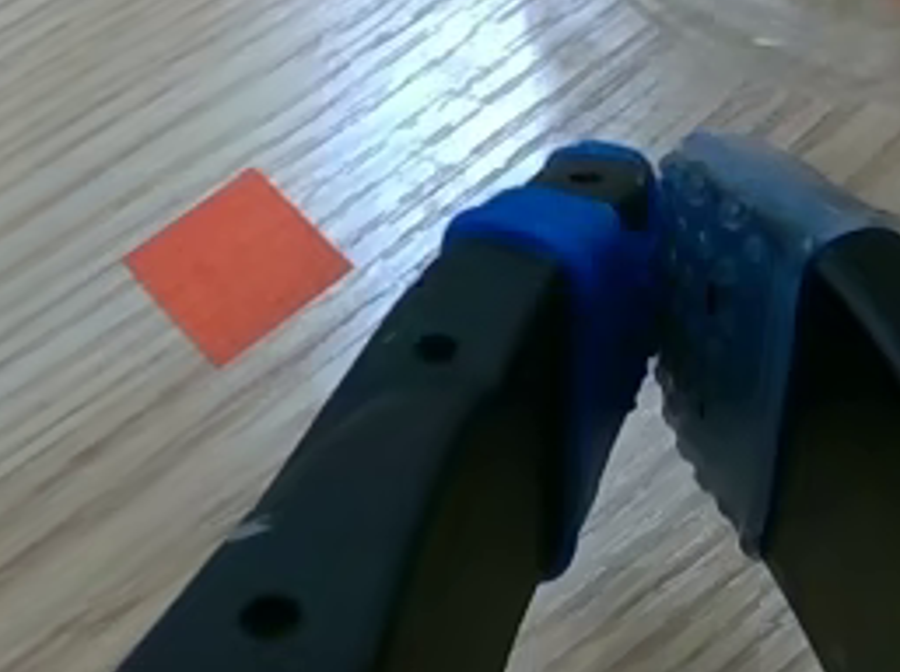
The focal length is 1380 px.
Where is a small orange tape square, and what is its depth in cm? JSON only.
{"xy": [246, 264], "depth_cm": 16.5}
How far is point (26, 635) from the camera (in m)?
0.14
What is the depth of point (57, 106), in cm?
17.7
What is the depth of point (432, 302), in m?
0.10
